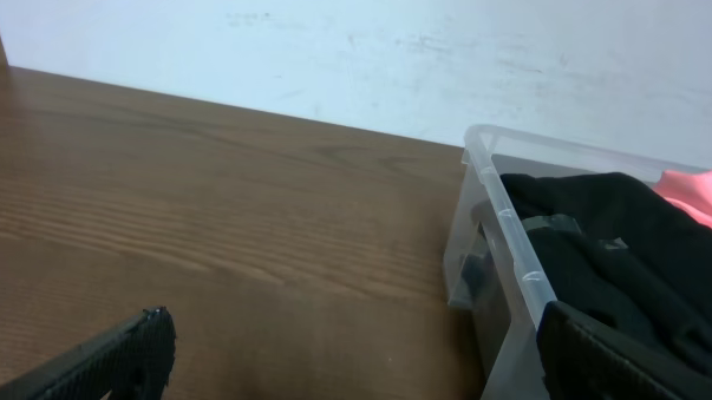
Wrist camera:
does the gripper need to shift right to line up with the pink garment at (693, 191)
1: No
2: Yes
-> 2: Yes
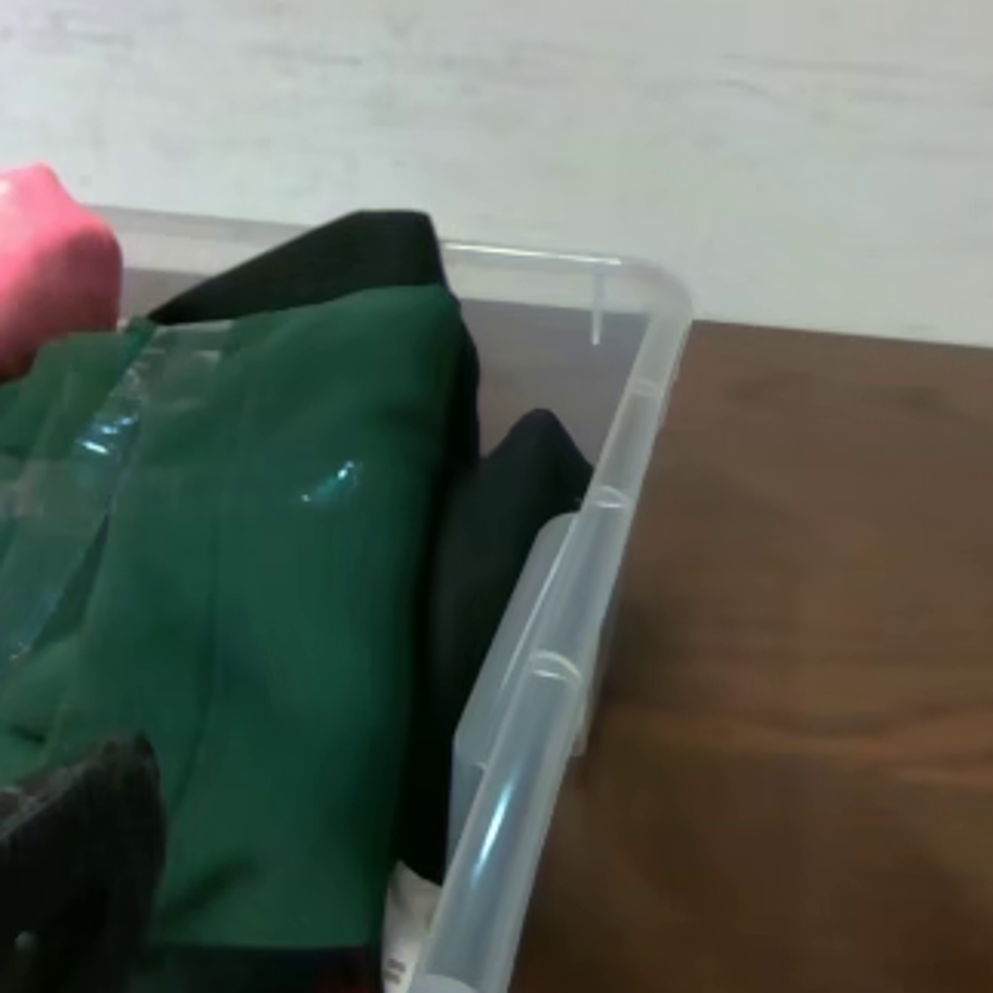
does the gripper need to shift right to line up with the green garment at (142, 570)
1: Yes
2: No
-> 2: No
